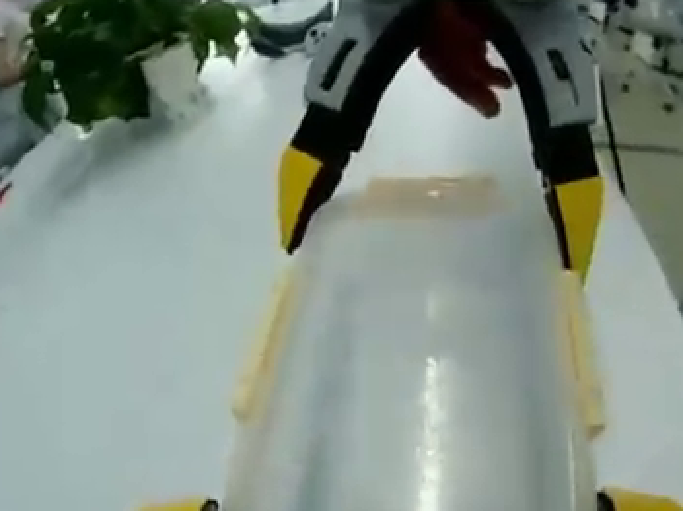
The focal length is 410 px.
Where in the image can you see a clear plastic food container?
(427, 407)

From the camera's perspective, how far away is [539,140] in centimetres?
15.1

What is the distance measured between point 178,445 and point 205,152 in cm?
35.1

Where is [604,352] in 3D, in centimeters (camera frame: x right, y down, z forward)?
(13.9, 4.9, 18.4)

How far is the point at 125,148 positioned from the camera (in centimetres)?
56.5

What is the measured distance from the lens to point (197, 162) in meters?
0.445

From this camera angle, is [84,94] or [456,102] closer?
[456,102]

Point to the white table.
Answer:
(45, 366)

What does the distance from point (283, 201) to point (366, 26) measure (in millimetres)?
89

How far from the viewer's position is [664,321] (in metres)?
0.185

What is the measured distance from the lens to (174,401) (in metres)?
0.222

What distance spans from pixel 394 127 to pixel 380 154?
55mm

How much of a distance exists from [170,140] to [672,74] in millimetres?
2969

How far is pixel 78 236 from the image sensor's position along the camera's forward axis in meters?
0.406

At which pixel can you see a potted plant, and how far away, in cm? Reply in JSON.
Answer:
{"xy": [125, 39], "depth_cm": 44.6}

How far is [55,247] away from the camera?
409 millimetres

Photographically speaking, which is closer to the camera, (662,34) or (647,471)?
(647,471)

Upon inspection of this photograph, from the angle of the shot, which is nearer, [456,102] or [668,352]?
[668,352]

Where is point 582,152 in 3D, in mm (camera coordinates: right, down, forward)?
(94, -44, 141)

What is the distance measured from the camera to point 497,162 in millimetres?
326
